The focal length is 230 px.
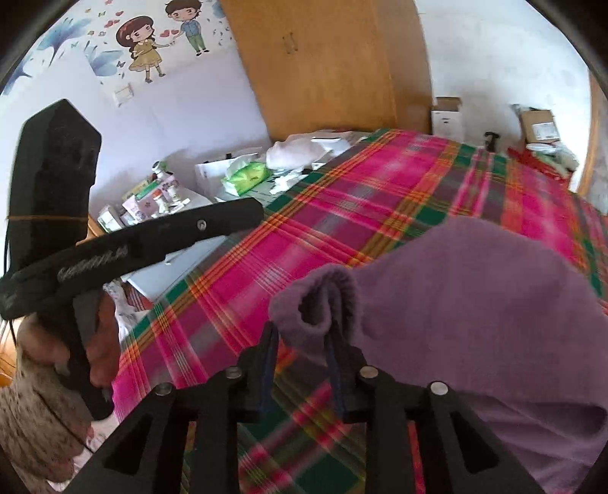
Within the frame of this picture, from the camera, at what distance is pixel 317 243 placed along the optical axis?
0.27m

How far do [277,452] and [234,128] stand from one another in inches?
54.58

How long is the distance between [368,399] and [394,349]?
9.3 centimetres

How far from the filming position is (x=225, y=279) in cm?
27.4

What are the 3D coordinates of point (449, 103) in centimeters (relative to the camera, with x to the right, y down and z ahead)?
(76.4, -84.4, 79.7)

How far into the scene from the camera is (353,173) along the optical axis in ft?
1.14

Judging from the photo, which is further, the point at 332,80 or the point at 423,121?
the point at 423,121

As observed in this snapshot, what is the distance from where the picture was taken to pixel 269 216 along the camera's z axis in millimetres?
333

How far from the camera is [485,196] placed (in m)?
0.24

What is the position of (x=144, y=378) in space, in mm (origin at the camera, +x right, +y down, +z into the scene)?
(-186, 132, 207)

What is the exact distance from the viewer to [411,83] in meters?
0.68

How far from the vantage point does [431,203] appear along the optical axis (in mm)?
257

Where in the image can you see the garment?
(474, 304)

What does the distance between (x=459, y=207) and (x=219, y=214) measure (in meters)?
0.28

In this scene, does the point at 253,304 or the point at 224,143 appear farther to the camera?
the point at 224,143

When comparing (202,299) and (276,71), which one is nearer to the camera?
(202,299)

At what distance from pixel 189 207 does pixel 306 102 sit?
70.8 centimetres

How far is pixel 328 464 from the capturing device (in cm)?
11.9
